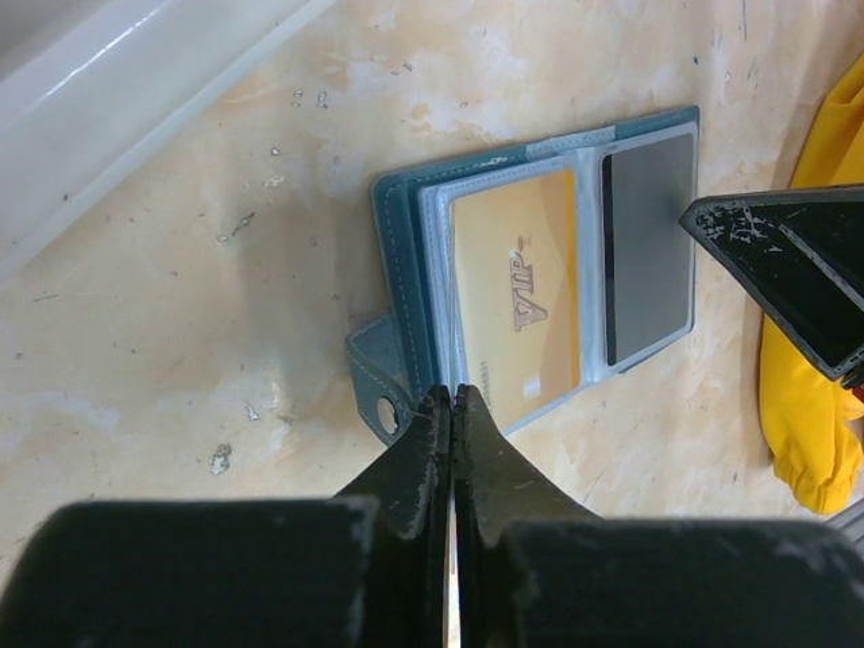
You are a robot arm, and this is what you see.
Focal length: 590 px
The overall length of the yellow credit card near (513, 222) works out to 83mm.
